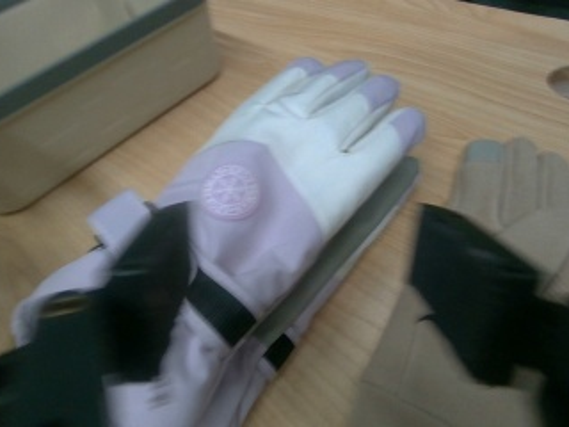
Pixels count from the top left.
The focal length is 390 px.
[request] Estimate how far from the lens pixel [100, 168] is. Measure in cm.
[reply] 31.7 cm.
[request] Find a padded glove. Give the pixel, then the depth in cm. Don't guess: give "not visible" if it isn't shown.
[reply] [280, 178], 18.8 cm
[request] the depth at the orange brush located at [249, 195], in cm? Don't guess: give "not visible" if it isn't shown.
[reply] not visible
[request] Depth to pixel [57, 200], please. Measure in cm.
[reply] 29.9 cm.
